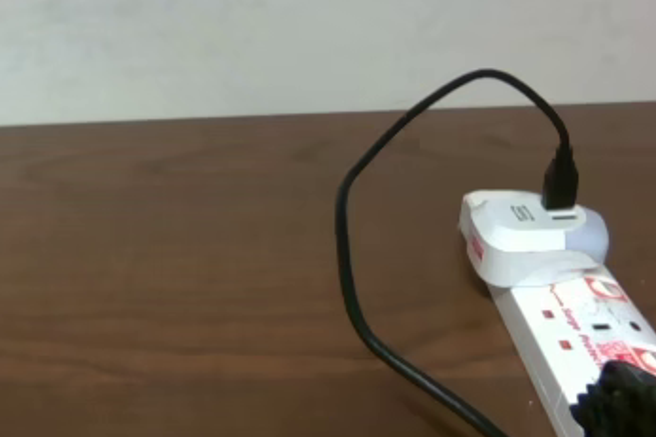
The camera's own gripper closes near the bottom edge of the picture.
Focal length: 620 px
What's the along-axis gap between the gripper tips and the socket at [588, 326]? Approx. 17.3 cm.
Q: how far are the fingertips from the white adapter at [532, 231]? I estimate 26.4 cm.
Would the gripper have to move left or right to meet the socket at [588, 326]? For the socket at [588, 326], it's right.
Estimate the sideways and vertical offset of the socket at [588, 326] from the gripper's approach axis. The alignment correction needed for the socket at [588, 326] in the gripper's own frame is 15.6 cm to the right and 10.2 cm down.
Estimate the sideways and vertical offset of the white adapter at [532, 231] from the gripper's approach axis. Move 13.8 cm to the right and 7.1 cm down.
